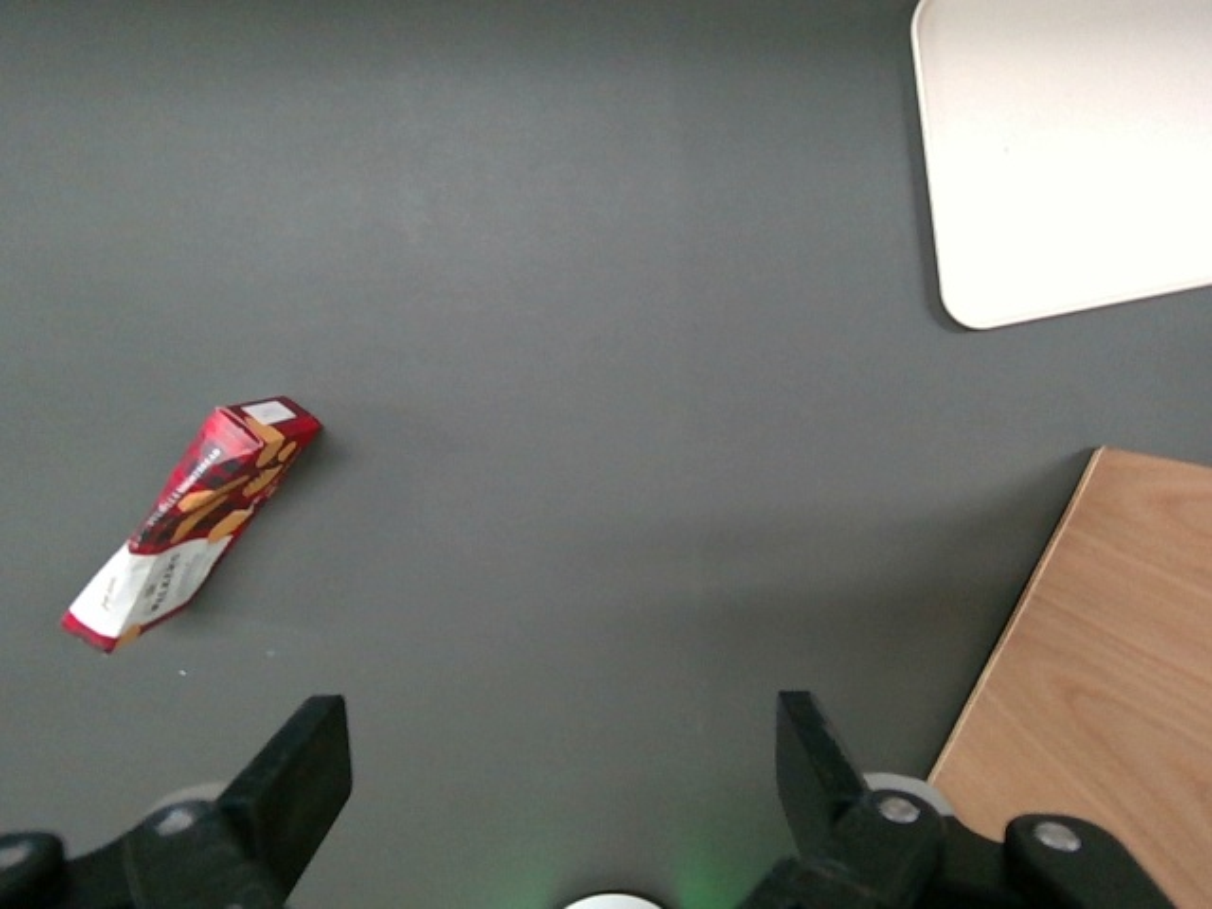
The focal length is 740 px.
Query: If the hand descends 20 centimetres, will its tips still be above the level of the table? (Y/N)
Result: Y.
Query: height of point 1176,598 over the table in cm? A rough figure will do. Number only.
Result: 14
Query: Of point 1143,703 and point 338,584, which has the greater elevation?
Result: point 1143,703
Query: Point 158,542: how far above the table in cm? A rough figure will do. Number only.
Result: 10
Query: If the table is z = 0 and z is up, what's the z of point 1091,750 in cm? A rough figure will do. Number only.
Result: 14
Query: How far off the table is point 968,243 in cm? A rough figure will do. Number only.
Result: 0
